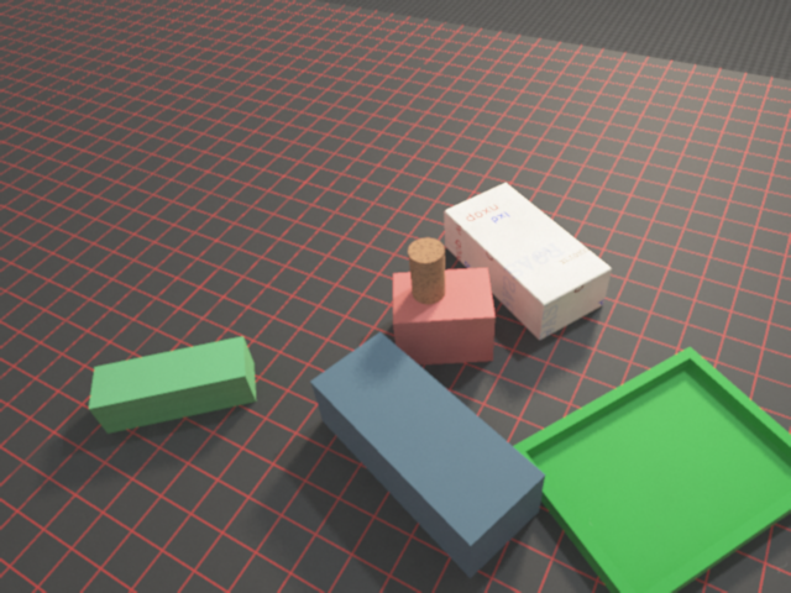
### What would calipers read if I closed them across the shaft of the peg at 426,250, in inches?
0.8 inches

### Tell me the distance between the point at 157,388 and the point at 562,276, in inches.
10.4 inches

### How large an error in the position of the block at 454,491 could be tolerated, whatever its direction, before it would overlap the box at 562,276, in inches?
3.6 inches

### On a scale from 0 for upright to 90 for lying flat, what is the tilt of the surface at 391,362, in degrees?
90 deg

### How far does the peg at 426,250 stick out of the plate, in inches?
1.4 inches

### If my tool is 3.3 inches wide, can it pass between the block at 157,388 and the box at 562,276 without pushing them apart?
yes

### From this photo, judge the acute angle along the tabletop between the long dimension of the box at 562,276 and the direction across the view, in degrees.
59 deg

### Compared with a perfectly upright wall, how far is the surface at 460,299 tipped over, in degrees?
90 deg

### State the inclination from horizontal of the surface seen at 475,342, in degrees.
90 deg

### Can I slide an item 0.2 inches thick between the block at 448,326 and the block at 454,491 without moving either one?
yes

